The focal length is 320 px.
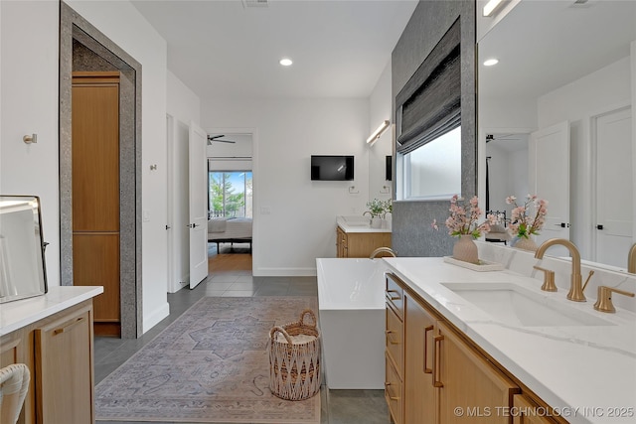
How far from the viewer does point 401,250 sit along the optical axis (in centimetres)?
315

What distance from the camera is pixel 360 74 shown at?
4145 millimetres

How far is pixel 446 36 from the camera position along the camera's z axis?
2.08m

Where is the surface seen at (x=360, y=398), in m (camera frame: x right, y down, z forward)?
(0.25, 1.12, 1.90)

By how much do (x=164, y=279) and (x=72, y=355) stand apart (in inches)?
79.0

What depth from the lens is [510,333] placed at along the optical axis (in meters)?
0.71

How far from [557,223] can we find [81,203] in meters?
3.47

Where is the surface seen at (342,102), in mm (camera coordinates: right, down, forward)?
(391, -1756, 5094)

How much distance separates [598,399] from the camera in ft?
1.52

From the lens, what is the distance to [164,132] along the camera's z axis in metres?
3.27

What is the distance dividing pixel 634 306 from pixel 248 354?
2.27m

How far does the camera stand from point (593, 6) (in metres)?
1.01

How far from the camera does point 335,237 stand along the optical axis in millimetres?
5121

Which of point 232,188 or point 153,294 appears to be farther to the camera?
point 232,188

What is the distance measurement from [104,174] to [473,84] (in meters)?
2.99

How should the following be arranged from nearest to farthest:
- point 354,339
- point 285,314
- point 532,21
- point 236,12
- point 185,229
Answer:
1. point 532,21
2. point 354,339
3. point 236,12
4. point 285,314
5. point 185,229

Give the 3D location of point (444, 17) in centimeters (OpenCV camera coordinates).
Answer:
(85, -131, 212)

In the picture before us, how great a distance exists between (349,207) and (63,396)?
167 inches

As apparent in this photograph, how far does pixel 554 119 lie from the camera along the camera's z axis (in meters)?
1.18

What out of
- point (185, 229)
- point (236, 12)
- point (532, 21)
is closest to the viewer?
point (532, 21)

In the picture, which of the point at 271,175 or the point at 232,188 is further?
the point at 232,188

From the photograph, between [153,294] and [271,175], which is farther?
[271,175]

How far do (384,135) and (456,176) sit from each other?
206 centimetres
